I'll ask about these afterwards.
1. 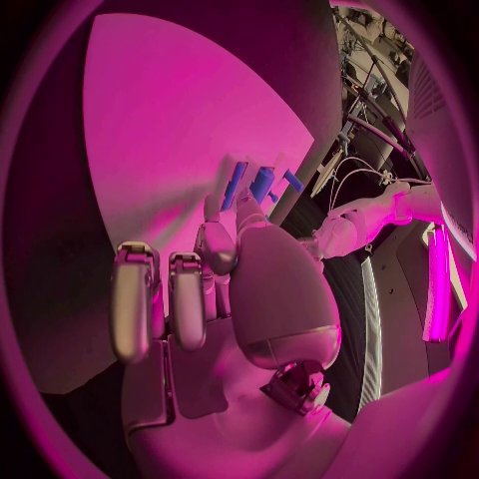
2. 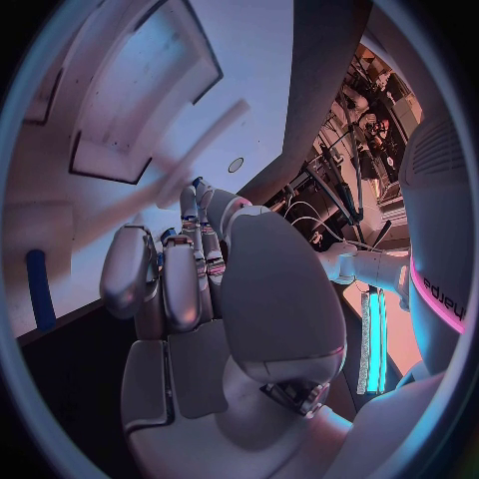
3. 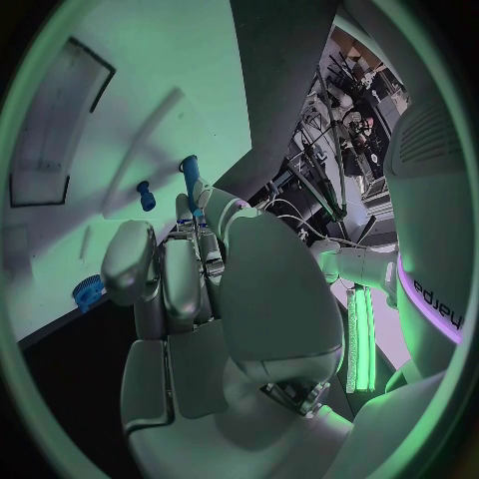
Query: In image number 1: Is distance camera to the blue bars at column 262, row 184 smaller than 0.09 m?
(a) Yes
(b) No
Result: (b)
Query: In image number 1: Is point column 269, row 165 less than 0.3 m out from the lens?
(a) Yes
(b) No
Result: (a)
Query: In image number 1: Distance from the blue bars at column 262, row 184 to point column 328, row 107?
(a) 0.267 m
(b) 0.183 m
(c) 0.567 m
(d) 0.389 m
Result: (a)
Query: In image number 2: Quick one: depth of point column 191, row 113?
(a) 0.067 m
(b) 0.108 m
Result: (a)
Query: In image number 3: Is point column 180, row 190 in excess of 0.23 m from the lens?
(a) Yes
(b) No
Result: (b)
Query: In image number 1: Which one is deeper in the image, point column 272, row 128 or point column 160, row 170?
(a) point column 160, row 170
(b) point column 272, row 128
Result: (b)
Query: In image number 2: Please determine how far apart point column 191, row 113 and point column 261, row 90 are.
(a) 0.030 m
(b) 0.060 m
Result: (b)
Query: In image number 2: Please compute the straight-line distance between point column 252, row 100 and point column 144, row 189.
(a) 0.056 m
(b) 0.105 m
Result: (b)
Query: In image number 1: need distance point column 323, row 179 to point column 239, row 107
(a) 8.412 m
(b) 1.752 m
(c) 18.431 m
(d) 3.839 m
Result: (b)
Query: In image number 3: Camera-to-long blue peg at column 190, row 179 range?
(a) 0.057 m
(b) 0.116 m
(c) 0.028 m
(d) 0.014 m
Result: (b)
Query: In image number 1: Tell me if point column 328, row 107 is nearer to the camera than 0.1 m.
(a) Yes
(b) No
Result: (b)
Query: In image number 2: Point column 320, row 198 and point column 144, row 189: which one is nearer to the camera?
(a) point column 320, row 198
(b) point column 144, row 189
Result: (b)
